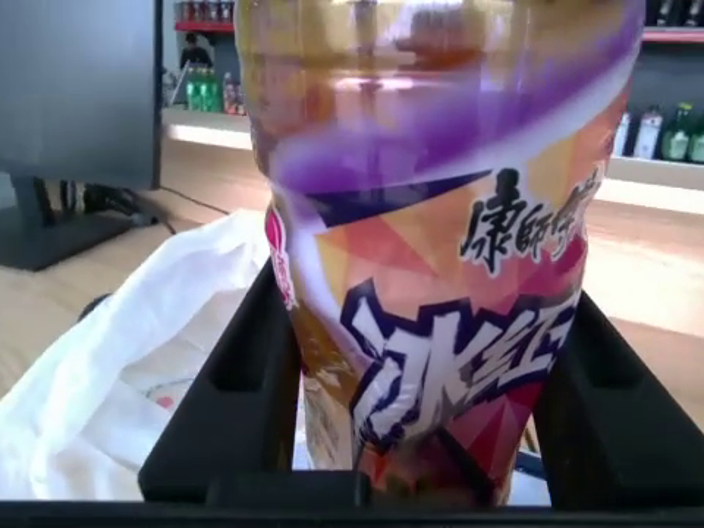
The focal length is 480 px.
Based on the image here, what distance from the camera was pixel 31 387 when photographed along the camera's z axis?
1.124 feet

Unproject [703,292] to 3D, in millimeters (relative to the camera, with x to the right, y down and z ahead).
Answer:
(363, 30, 484)

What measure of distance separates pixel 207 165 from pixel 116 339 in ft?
1.370

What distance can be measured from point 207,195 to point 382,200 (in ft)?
2.494

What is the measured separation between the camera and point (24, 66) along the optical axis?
643 mm

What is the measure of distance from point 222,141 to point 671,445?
58.2 centimetres

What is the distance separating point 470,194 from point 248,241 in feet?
1.444

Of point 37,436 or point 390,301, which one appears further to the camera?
point 37,436

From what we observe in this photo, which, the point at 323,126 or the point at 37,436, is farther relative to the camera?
the point at 37,436

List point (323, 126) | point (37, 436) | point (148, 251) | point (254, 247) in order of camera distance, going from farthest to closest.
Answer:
point (148, 251) > point (254, 247) > point (37, 436) > point (323, 126)

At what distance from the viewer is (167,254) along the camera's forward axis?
0.434 metres

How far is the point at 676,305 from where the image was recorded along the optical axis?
1.644 feet

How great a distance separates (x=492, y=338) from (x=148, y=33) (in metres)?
0.630

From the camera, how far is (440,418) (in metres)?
0.081

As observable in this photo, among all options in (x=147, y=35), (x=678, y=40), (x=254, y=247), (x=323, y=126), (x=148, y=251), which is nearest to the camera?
(x=323, y=126)

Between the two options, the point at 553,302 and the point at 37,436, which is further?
the point at 37,436

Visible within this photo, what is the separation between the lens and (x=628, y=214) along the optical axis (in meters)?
0.491

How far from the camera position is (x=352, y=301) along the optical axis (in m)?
0.070

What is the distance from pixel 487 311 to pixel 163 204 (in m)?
0.826

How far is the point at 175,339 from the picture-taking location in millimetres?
461

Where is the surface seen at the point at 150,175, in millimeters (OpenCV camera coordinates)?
(-247, -108, 603)

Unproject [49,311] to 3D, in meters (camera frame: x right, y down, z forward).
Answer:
(-0.330, 0.052, 0.539)

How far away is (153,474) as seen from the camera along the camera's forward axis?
0.221 feet
